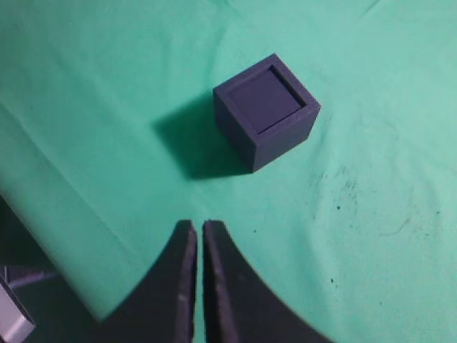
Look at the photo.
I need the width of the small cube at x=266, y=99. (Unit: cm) About 11 centimeters.
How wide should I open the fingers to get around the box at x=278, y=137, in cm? My estimate is 11 centimeters.
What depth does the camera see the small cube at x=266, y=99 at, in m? Somewhere near 0.43 meters.
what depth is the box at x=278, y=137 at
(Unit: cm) Maybe 42 centimeters.
